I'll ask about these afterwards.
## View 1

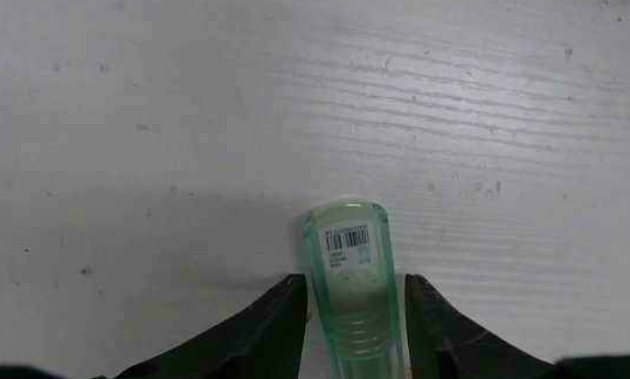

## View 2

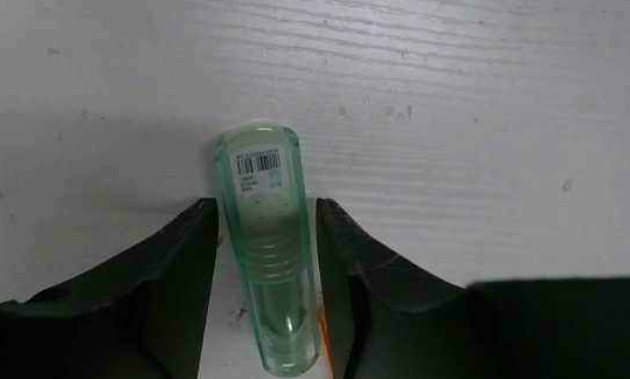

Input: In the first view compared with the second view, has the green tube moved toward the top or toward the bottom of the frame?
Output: toward the bottom
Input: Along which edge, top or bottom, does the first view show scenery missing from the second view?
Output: top
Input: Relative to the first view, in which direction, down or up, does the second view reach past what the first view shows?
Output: down
